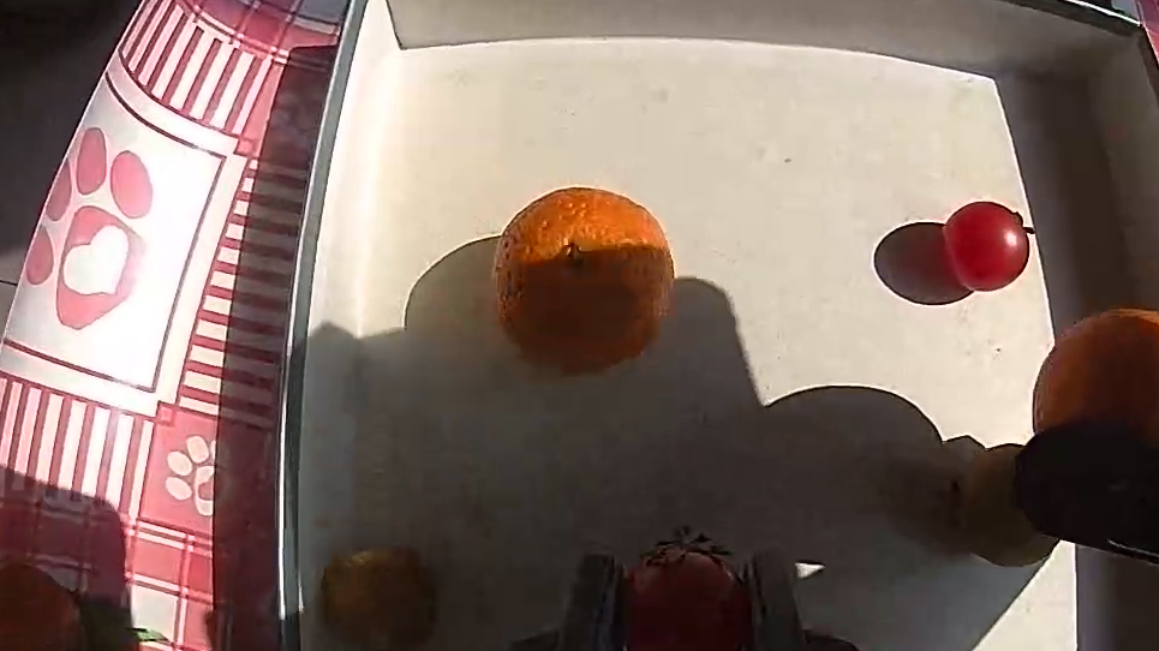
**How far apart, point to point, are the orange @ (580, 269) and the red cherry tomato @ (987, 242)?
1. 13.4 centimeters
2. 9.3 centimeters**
2.

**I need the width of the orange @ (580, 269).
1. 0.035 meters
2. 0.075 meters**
1.

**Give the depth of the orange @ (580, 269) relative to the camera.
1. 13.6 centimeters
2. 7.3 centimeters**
1.

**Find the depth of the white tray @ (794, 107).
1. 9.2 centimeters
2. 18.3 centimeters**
2.

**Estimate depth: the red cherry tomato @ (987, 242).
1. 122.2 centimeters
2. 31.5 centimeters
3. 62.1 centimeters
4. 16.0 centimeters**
4.

